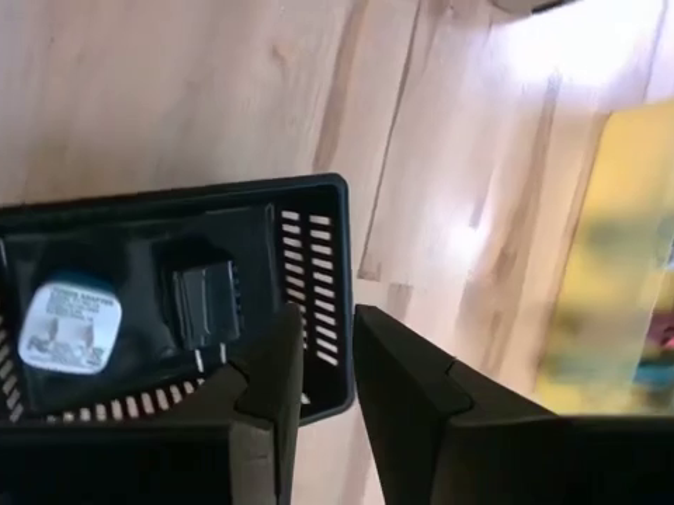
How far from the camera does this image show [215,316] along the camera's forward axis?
212mm

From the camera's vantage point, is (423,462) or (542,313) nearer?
(423,462)

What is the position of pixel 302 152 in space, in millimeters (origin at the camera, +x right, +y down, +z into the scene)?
(-19, -54, 245)

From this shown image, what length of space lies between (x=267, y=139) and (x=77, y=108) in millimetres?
89

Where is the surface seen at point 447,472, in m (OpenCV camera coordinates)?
(0.014, 0.029, 0.062)

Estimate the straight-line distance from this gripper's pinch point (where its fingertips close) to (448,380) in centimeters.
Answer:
4.2

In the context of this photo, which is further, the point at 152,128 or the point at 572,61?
the point at 572,61

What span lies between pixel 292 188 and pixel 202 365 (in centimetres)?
10.6

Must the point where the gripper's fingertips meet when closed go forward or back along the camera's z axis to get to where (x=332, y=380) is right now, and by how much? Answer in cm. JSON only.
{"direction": "forward", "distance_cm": 11.8}

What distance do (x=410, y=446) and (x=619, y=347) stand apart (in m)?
0.31

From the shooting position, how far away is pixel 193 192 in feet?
0.56

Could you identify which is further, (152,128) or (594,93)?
(594,93)

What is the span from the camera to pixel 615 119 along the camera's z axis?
1.174 ft

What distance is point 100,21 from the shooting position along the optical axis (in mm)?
188

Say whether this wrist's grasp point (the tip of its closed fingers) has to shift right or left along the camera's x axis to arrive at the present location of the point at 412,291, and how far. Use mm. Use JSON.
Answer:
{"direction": "right", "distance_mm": 47}

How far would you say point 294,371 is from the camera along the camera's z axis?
0.07m

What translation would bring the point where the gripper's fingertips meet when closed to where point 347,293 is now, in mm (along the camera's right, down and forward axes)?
(4, 0, 100)

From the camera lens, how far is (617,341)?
0.33m

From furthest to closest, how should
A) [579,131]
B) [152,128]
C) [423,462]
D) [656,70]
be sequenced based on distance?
[656,70]
[579,131]
[152,128]
[423,462]

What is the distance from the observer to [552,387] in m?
0.36

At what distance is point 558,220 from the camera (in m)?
0.36

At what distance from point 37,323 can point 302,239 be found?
0.395 feet

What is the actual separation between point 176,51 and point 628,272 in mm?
318

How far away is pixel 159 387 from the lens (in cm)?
22.5

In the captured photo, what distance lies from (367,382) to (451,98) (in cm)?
23.7

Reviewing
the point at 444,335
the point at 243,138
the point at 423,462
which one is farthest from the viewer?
the point at 444,335

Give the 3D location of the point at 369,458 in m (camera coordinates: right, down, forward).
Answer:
(0.021, 0.136, 0.305)
